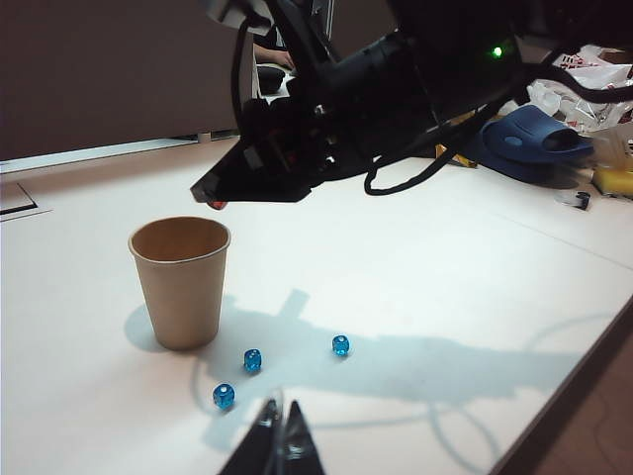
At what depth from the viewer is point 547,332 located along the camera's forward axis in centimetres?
44.2

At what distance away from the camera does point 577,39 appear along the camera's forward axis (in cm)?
20.3

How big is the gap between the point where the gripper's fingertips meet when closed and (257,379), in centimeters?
27.3

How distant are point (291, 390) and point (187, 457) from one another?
0.09 m

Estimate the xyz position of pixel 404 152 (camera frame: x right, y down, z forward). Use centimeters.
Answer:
(4.5, -4.8, 25.3)

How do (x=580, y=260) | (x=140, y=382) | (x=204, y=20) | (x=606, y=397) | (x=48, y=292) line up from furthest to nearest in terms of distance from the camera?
1. (x=606, y=397)
2. (x=204, y=20)
3. (x=580, y=260)
4. (x=48, y=292)
5. (x=140, y=382)

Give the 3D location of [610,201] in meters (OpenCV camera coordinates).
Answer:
(0.492, -0.064, 0.778)

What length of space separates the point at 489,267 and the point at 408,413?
0.852 feet

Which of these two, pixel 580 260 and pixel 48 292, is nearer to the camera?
pixel 48 292

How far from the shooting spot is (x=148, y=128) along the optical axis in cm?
75.4

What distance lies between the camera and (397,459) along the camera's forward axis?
30.4 centimetres

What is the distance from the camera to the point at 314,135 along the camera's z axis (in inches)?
9.35

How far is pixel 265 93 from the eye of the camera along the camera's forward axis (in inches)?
49.78

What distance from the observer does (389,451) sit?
0.31m

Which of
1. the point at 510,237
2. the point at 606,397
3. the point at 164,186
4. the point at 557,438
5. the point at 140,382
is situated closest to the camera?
the point at 140,382

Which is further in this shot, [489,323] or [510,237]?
[510,237]

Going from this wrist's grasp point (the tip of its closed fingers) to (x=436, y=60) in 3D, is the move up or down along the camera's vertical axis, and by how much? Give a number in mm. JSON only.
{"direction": "up", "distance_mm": 124}

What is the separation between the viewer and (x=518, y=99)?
230 mm

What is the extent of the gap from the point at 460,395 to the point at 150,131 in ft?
2.11

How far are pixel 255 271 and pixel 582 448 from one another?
3.804 feet

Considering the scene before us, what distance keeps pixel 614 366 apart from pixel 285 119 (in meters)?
1.67

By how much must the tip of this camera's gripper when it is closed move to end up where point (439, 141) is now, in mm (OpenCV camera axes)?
(73, -92, 153)

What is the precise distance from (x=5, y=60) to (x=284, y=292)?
1.586ft

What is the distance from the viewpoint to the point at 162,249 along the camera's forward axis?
37.8 centimetres

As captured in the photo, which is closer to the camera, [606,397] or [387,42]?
[387,42]

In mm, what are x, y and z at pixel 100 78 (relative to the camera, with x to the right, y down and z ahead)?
(-332, -237, 668)

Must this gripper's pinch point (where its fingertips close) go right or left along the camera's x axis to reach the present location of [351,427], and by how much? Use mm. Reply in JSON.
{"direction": "right", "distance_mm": 28}
